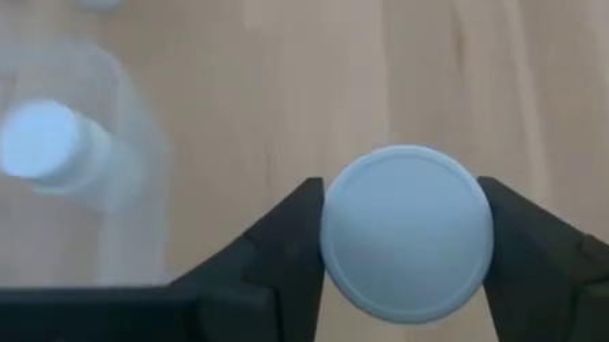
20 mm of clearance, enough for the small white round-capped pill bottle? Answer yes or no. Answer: no
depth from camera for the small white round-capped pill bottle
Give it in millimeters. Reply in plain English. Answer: Roughly 89 mm.
